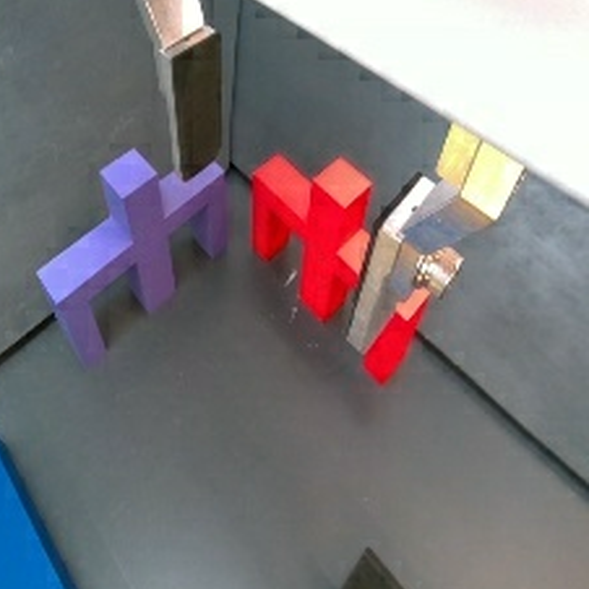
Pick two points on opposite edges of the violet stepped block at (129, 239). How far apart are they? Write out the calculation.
Actual span ≈ 15.5 cm
Opposite edges: (52, 307), (215, 165)
Apparent span = sqrt((215 - 52)^2 + (307 - 165)^2) = 216 px
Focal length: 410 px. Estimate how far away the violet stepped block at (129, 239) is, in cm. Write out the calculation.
Distance = focal length * actual span / apparent span = 410 * 15.5 / 216 = 29.4 cm
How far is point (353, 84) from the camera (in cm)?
37.0
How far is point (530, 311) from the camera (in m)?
0.299
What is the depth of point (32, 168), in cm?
33.5
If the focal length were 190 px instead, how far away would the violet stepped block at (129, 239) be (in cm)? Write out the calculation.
Distance = focal length * actual span / apparent span = 190 * 15.5 / 216 = 13.6 cm
